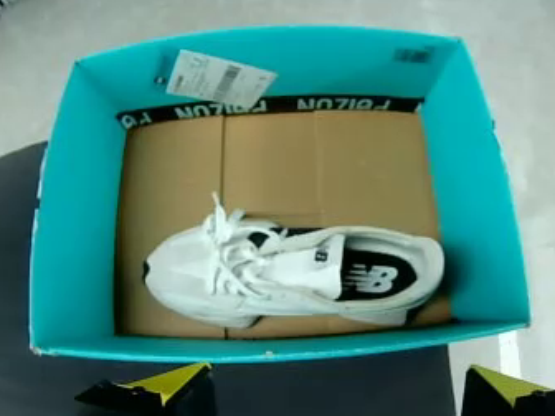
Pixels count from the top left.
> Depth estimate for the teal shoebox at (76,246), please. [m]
0.314 m.
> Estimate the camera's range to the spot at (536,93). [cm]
134.5 cm.
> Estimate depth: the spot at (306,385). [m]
0.342 m.
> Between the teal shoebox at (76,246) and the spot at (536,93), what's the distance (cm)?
190.7 cm.
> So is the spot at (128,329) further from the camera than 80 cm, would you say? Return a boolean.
False
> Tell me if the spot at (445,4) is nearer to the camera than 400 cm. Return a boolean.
True
